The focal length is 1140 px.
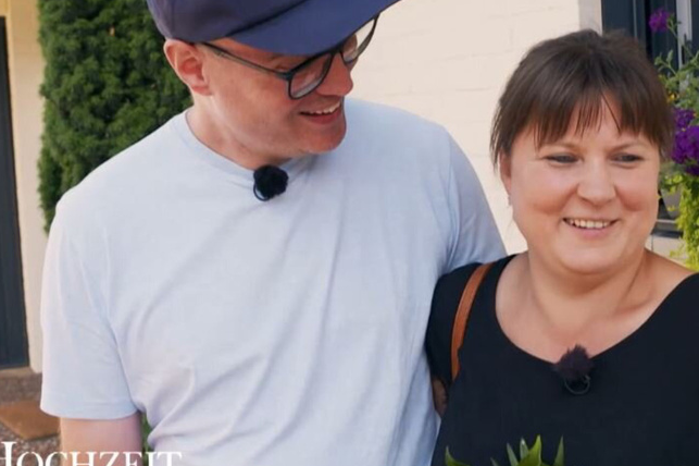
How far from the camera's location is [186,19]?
5.81 feet

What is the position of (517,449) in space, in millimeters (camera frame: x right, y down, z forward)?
(246, 315, 1654)

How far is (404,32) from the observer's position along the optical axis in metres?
4.51

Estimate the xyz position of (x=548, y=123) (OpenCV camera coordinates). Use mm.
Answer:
(294, -161, 1672)

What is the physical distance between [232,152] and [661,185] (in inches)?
57.0

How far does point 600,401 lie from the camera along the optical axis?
161 centimetres

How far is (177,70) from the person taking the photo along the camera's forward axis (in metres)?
1.89

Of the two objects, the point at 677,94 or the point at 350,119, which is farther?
the point at 677,94

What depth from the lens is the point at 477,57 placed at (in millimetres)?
4045

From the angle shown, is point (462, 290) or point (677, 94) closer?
point (462, 290)

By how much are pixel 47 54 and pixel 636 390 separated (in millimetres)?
4167

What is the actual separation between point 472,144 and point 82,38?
201 centimetres

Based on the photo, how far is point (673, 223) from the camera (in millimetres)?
3134

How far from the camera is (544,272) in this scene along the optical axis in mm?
1775

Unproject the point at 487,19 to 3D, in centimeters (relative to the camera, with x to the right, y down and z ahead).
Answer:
(48, -74, 395)

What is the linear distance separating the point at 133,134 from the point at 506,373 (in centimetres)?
373

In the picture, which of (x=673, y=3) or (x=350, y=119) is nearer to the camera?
(x=350, y=119)

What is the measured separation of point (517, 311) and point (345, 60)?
0.48 m

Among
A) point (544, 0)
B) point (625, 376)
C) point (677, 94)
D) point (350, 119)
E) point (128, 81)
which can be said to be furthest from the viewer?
point (128, 81)

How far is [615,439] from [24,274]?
7357 millimetres

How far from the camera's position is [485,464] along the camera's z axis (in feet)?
5.50

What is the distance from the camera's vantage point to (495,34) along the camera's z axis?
3.92 metres

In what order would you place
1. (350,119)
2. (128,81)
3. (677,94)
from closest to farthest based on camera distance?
(350,119)
(677,94)
(128,81)
